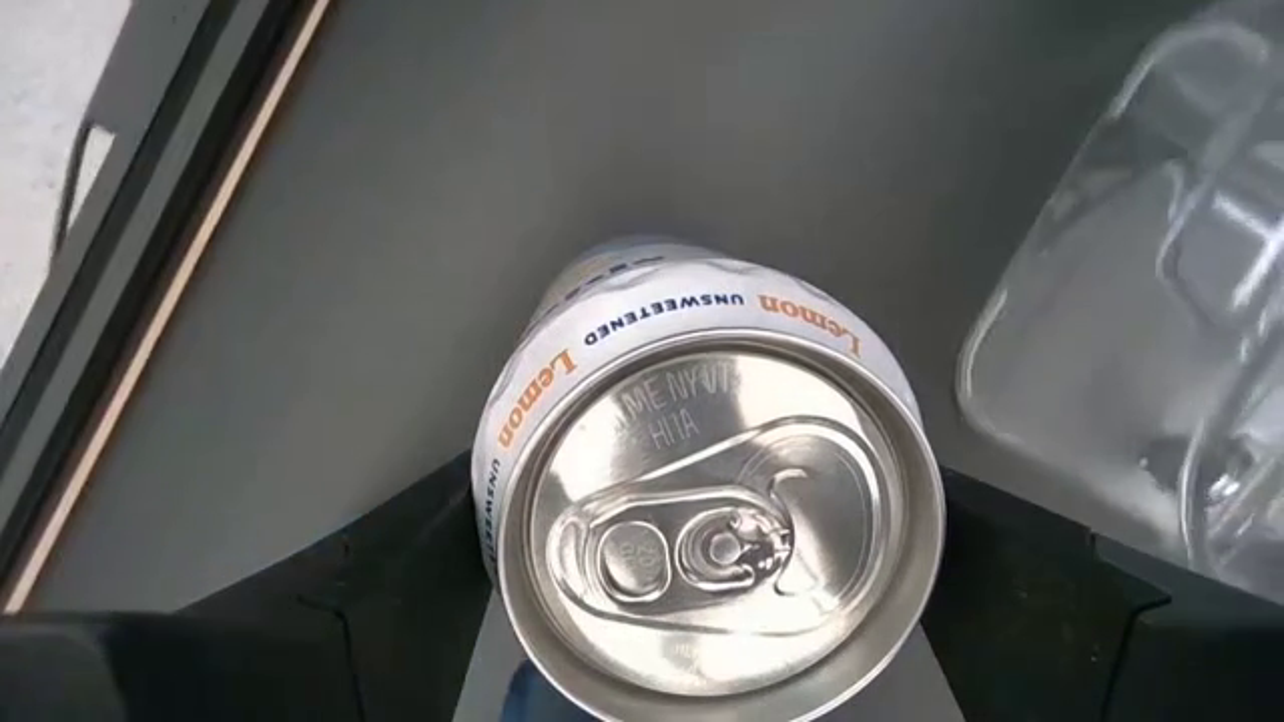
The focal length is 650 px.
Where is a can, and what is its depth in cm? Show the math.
Location: (711, 500)
Edges: (474, 478), (937, 478)
Size in the image = 937 − 474 = 463 px
Actual size ≈ 6.1 cm
Distance from the camera = focal length × actual size / size in the image = 650 × 6.1 / 463 = 8.6 cm
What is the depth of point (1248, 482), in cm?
22.0
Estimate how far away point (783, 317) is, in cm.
8.2
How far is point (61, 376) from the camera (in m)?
0.190
